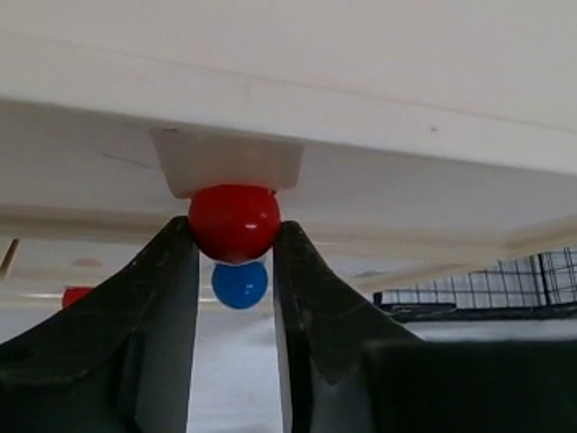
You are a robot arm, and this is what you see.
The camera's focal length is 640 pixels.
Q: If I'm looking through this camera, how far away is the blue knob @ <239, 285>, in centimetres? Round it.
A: 21 centimetres
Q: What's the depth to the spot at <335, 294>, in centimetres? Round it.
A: 10 centimetres
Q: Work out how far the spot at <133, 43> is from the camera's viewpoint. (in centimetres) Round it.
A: 9 centimetres
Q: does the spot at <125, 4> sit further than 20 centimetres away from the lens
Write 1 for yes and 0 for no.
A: 0
